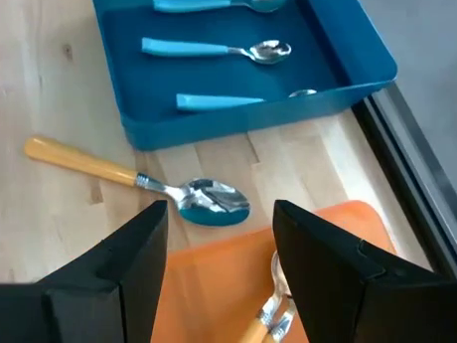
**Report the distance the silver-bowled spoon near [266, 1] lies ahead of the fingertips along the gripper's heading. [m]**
0.313 m

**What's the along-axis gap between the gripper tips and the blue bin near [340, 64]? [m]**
0.271 m

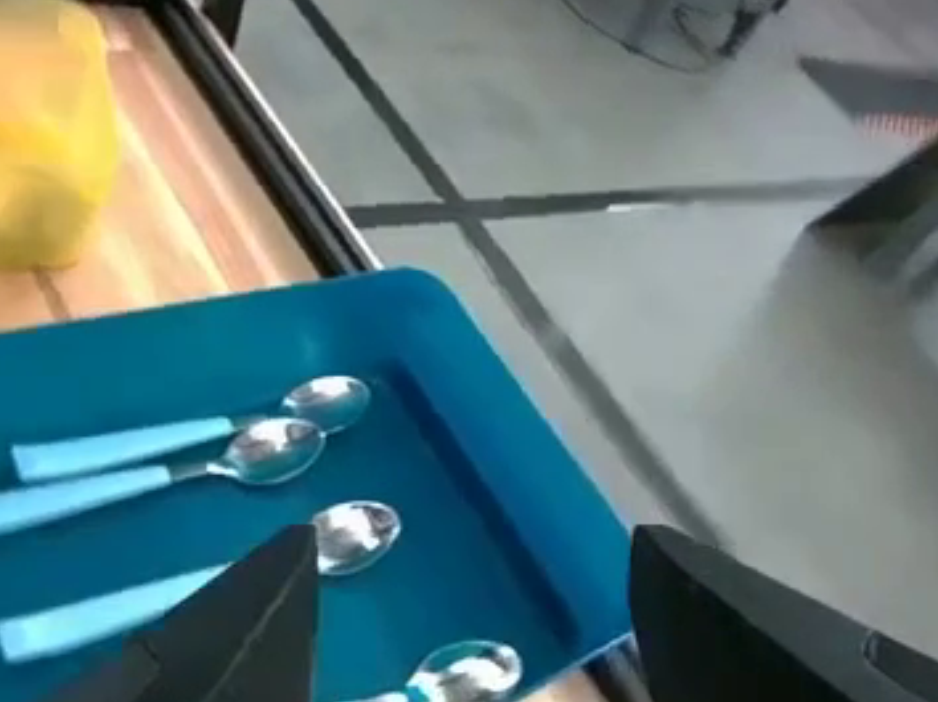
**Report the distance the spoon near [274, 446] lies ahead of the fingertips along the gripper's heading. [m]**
0.241 m

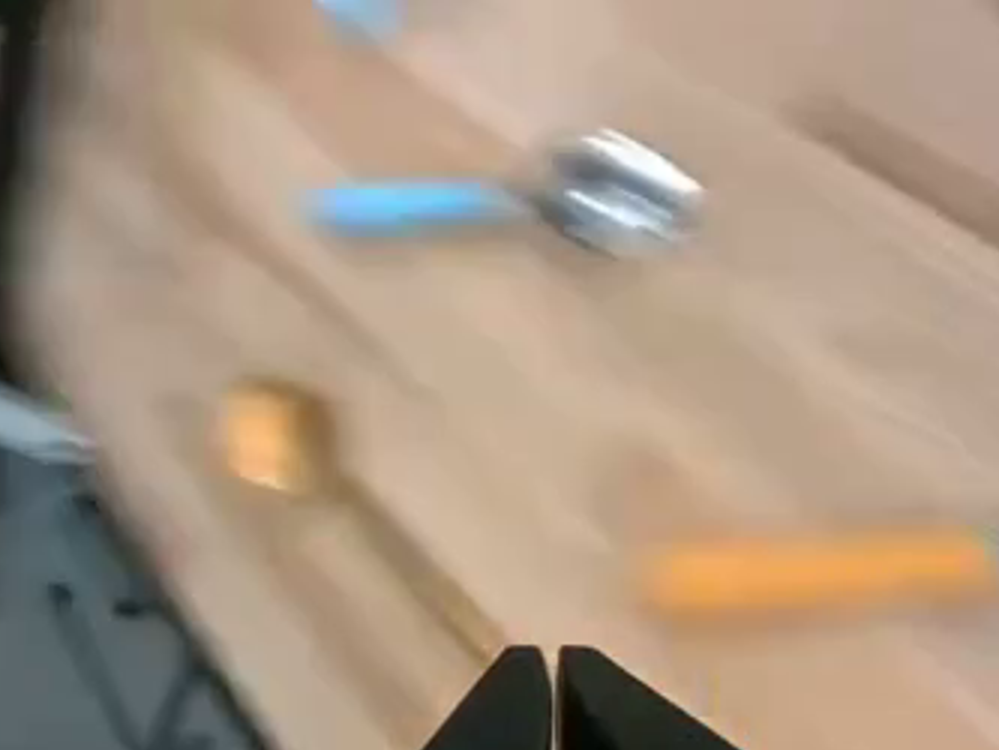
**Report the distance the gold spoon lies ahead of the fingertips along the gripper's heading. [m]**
0.259 m

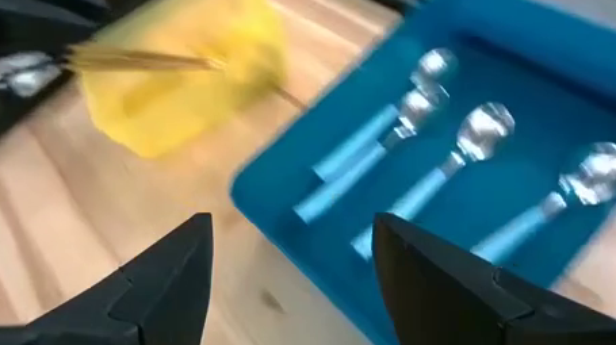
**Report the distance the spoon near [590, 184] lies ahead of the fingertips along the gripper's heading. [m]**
0.170 m

